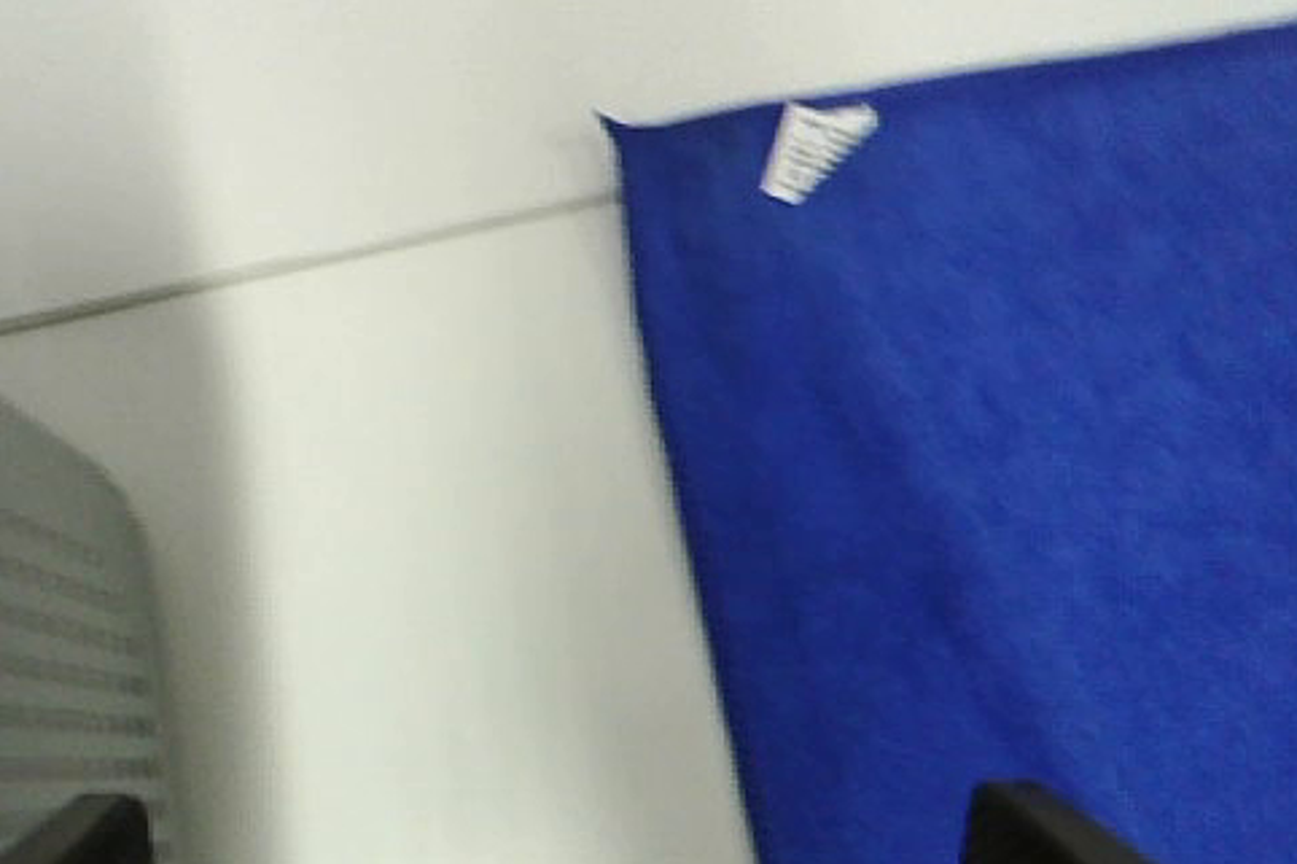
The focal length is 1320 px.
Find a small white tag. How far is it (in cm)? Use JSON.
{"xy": [816, 138], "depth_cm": 39.6}
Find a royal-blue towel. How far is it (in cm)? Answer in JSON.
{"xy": [1037, 413], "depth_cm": 38.1}
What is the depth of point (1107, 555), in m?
0.374
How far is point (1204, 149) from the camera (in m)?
0.391
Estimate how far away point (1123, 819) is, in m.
0.362
